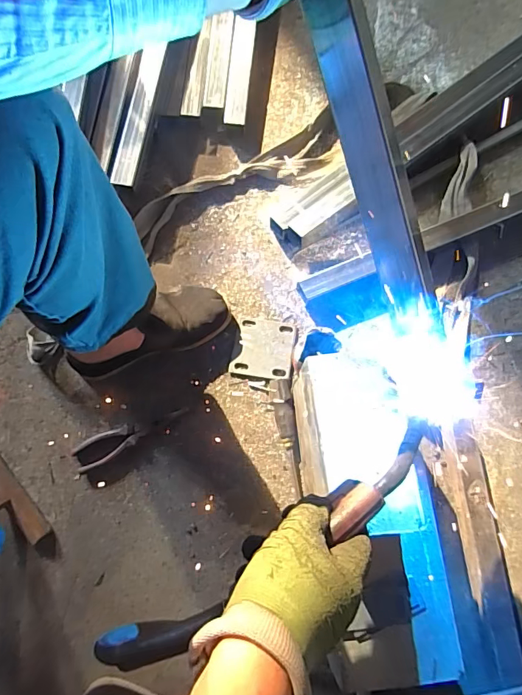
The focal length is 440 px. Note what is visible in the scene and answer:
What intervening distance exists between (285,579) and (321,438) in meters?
0.223

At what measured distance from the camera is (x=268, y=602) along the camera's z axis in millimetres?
276

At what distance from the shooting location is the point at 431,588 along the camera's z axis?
55.0 centimetres

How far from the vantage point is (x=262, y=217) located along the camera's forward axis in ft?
2.793

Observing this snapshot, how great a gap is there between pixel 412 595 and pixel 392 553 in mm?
51

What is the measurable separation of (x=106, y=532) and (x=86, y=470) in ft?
0.344

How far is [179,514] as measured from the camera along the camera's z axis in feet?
2.326

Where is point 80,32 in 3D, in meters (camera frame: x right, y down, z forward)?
(-0.105, -0.183, 0.253)

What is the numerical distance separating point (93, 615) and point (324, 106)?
3.375ft

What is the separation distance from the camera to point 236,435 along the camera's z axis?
2.432 ft

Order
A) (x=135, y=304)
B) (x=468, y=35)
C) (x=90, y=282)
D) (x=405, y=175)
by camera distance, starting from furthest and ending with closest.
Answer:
(x=468, y=35)
(x=405, y=175)
(x=135, y=304)
(x=90, y=282)

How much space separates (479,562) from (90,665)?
60.6cm

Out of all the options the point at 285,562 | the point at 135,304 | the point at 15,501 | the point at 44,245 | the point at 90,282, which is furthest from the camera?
the point at 15,501

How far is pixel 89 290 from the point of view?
0.468 m

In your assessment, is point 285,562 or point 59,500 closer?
point 285,562

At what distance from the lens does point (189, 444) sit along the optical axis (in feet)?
2.413

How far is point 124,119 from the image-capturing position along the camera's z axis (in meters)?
0.781

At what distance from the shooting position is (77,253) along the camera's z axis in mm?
403

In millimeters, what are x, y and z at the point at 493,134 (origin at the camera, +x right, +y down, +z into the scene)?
(472, -433, 885)

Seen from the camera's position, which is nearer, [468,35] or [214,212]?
[214,212]

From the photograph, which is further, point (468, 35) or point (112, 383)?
point (468, 35)

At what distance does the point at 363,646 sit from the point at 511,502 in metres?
0.364

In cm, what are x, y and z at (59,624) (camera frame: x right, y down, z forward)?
(-30.8, 42.5, 66.7)
